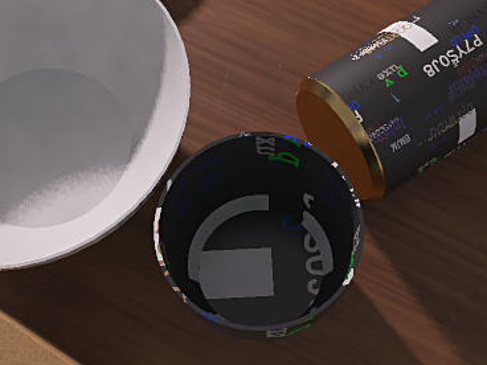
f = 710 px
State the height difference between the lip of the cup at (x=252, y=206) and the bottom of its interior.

70 millimeters.

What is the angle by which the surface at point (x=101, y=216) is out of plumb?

42°.

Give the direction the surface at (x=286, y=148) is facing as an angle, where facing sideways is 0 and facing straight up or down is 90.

1°.

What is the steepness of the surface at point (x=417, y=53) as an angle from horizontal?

7°.

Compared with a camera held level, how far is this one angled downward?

68°.

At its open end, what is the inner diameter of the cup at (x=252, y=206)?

90 millimeters.

